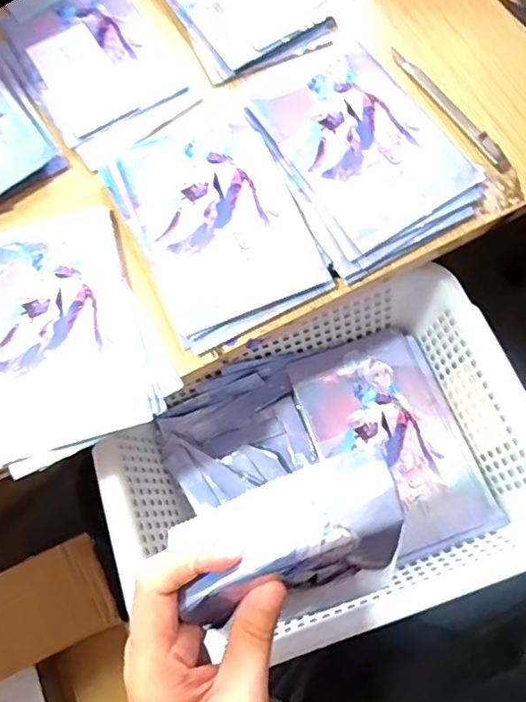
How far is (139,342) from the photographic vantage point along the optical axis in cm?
40.6

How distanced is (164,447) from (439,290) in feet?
0.995

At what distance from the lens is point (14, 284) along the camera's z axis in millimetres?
418

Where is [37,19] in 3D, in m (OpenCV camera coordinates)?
(-0.216, -0.319, 0.511)

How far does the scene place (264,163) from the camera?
17.22 inches

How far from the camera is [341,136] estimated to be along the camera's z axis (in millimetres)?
437

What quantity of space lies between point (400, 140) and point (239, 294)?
7.18 inches

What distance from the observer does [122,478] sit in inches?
18.03

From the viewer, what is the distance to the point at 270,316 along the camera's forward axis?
410mm

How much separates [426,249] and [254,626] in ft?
0.988

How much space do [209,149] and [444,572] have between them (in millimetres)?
385

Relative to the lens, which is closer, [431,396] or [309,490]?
[309,490]

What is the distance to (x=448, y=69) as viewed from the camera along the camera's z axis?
18.64 inches

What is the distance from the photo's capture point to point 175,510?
0.515m

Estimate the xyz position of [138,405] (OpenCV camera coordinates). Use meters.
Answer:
(-0.090, 0.039, 0.390)

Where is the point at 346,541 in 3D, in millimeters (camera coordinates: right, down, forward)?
(40, 92, 262)

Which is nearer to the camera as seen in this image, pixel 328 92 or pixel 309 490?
pixel 309 490

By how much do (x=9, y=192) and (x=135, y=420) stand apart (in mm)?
233

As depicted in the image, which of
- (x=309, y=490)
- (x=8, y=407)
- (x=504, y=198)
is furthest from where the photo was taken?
(x=504, y=198)

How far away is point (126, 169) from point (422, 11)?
1.025 ft

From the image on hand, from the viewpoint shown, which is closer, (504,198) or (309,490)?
(309,490)

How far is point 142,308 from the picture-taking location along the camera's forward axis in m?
0.414

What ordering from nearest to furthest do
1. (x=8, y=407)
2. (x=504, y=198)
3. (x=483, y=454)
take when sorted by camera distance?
(x=8, y=407), (x=504, y=198), (x=483, y=454)
